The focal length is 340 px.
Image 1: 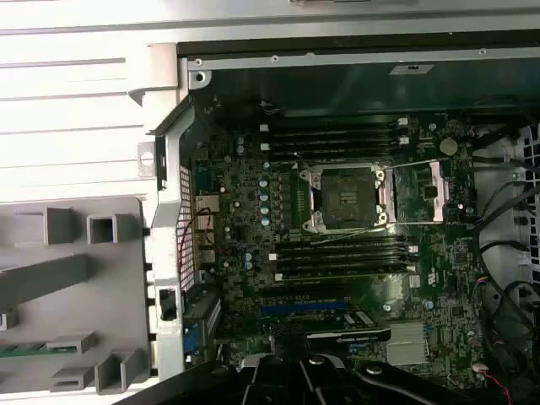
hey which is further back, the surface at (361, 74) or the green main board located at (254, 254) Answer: the green main board located at (254, 254)
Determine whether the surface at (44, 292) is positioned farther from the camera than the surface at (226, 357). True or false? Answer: false
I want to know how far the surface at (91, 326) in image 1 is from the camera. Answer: 37.0 cm
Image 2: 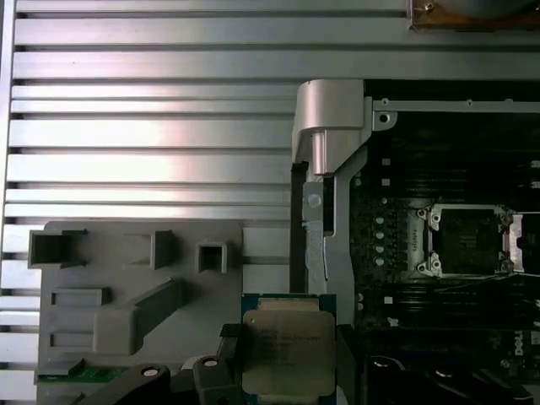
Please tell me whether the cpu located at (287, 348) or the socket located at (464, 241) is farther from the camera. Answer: the socket
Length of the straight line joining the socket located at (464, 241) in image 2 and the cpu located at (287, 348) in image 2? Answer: 26.6 cm
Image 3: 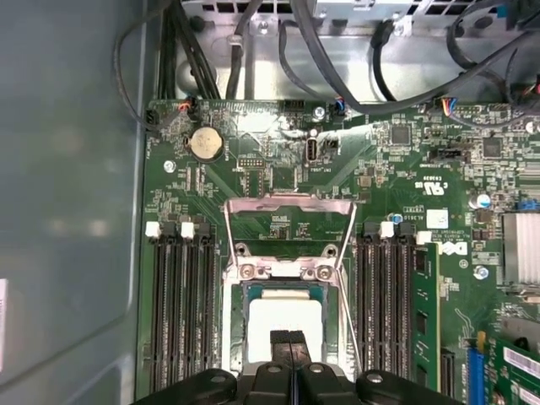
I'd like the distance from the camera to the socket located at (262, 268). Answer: 20.3 cm
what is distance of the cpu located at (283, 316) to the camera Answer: 19.6 cm
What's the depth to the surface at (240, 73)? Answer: 23.2 cm
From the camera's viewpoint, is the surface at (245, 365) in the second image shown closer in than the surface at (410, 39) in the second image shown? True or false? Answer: true
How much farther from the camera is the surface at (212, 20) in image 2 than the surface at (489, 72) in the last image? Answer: 17.5 cm
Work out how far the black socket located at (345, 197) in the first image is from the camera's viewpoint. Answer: 36.3 cm
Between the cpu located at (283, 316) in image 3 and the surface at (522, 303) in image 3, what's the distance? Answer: 14.7 cm
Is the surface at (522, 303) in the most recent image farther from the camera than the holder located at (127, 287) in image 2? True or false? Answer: false
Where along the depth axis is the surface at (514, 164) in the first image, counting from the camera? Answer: 38.2 cm
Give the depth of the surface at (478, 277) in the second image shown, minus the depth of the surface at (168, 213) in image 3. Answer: 12.3 cm
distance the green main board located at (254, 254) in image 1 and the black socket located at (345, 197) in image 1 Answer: 11.6 cm
